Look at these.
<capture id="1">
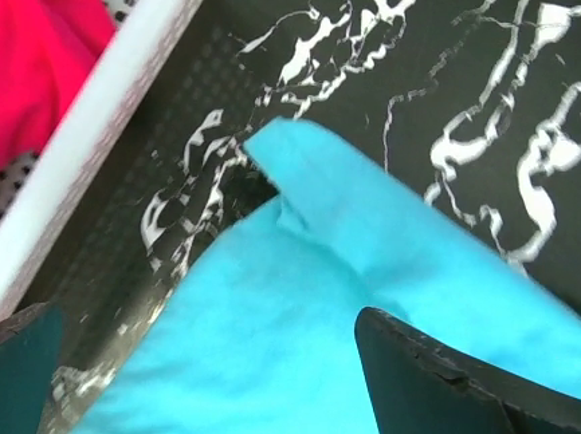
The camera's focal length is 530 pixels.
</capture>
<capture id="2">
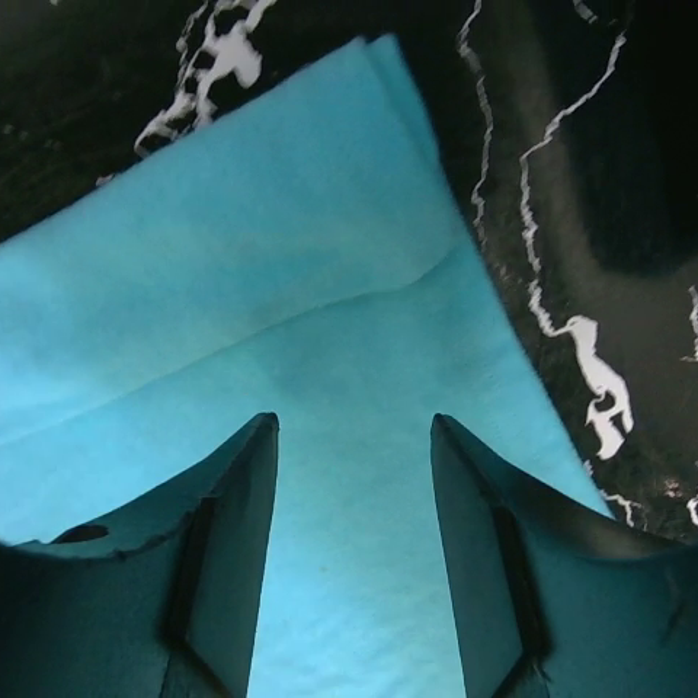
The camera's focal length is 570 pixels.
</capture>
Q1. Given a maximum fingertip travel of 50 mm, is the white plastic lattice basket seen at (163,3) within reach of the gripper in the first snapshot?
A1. No.

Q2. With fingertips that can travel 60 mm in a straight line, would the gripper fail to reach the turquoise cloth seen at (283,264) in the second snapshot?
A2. No.

